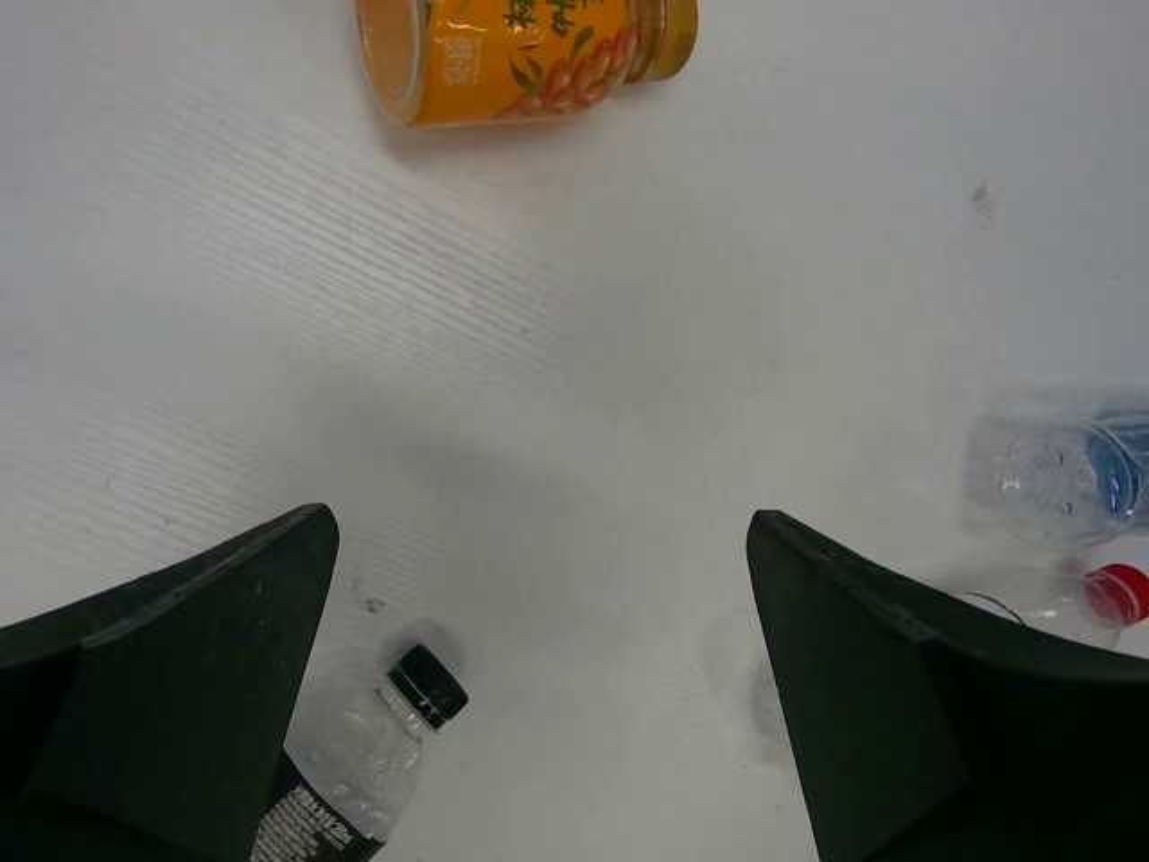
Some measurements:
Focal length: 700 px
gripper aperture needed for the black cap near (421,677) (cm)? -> roughly 1.9 centimeters
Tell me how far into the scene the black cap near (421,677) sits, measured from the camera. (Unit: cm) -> roughly 27.6 centimeters
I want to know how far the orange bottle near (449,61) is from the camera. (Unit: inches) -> roughly 8.2 inches
